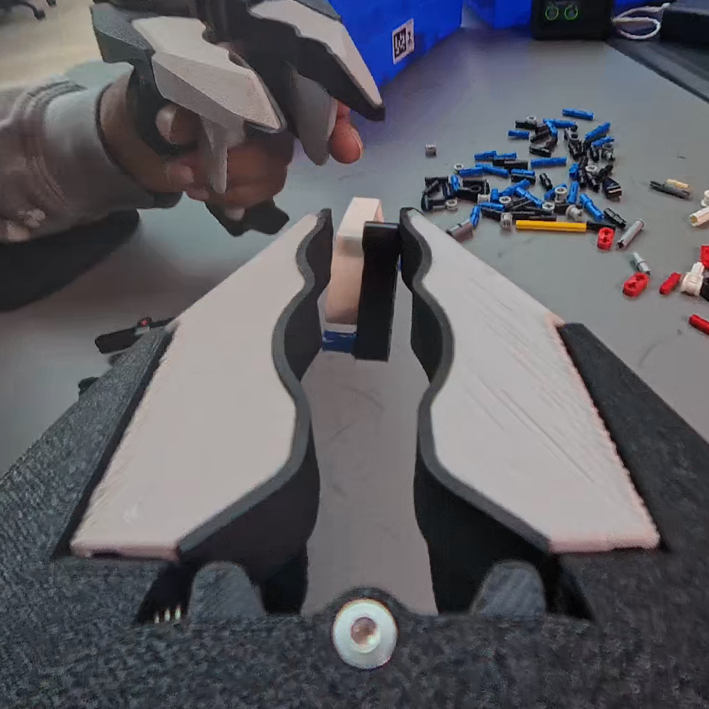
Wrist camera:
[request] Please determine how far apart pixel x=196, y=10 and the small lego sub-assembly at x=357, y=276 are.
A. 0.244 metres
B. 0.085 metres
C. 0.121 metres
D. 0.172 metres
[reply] D
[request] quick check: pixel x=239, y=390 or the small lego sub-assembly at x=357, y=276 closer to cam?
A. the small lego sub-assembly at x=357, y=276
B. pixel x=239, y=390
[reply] B
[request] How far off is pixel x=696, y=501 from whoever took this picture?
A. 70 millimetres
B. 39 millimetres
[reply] A
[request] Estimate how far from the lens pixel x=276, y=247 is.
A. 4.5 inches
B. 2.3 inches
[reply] A
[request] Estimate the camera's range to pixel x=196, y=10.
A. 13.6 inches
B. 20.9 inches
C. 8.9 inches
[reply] C
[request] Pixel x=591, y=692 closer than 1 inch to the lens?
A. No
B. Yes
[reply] A
